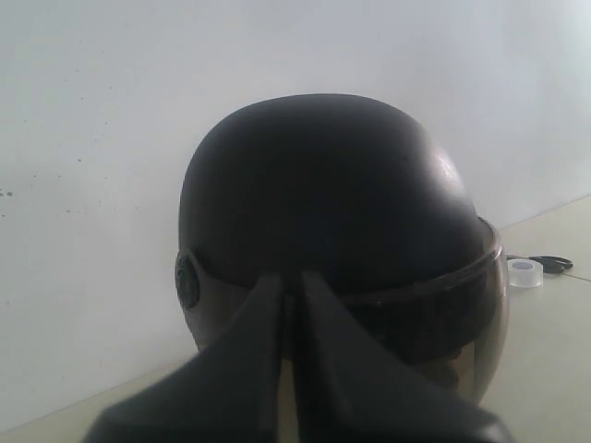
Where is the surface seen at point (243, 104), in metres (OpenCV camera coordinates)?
(-0.077, -0.147, 0.697)

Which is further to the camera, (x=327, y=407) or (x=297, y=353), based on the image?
(x=297, y=353)

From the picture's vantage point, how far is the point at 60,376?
0.631 m

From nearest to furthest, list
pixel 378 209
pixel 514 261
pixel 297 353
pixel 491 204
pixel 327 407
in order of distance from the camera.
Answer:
pixel 327 407
pixel 297 353
pixel 378 209
pixel 514 261
pixel 491 204

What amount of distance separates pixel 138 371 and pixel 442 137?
0.703 meters

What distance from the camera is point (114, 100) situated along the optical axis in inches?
23.83

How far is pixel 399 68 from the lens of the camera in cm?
84.4

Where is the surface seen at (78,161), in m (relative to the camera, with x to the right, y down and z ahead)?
(-0.280, -0.050, 0.596)

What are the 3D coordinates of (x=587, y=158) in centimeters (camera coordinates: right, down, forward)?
(77.3, -11.1, 120.6)

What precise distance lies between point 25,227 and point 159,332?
9.50 inches

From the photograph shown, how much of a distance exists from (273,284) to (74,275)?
1.948 feet

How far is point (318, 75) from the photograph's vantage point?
757 millimetres

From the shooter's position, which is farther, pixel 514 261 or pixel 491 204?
pixel 491 204

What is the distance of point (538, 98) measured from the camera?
3.502 ft

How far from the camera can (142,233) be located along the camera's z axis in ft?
2.138

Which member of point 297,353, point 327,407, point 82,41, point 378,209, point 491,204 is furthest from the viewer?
point 491,204

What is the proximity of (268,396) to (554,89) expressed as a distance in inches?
48.89

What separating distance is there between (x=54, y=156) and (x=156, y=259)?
196 mm

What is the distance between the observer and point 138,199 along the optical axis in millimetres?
641

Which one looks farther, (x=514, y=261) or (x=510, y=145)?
(x=510, y=145)

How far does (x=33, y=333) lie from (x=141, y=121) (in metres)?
0.315

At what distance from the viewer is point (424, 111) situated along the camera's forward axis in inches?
35.10

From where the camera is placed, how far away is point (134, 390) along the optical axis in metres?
0.669
